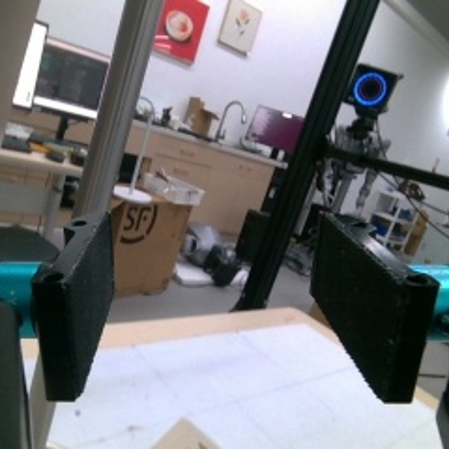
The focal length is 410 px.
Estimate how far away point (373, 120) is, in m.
1.279
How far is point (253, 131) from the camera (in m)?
3.785
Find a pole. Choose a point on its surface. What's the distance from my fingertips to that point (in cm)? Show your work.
Where the fingertips would meet: at (210, 250), depth ≈ 11.4 cm
Pole: at (120, 113), depth ≈ 20.3 cm
Forward = object depth - fingertip depth = 20.3 - 11.4 = 8.9 cm
Right of the fingertips ≈ -3.7 cm
Down from the fingertips ≈ -6.3 cm
Distance = √(forward² + right² + down²) = √(8.9² + (-3.7)² + (-6.3)²) = 11.5 cm
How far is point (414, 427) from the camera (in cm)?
54.8
